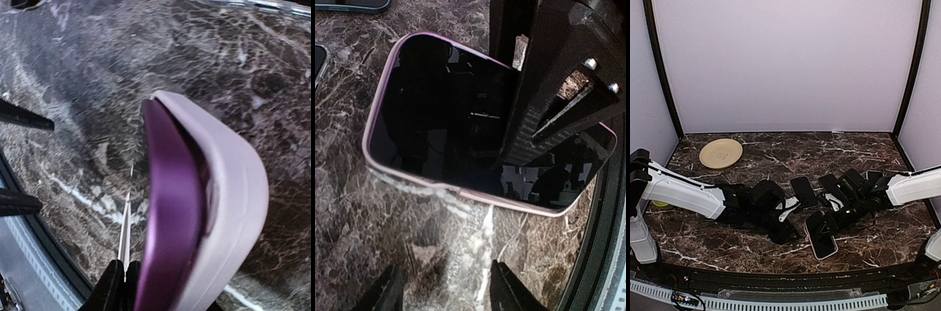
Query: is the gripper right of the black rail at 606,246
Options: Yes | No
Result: No
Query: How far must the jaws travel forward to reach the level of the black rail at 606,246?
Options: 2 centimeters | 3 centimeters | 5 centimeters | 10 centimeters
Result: 5 centimeters
